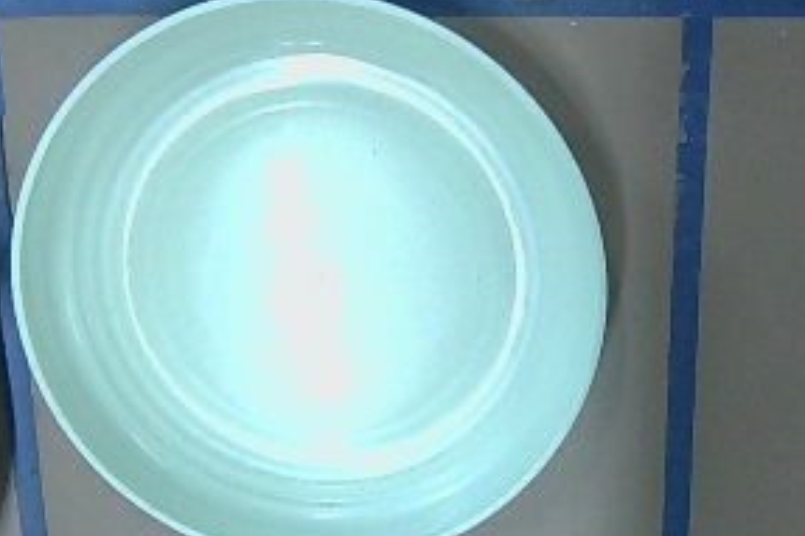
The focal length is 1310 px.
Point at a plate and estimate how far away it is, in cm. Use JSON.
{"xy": [304, 270], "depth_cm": 44.9}
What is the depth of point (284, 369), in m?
0.458
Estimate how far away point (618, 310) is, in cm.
45.8
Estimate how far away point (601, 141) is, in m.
0.441
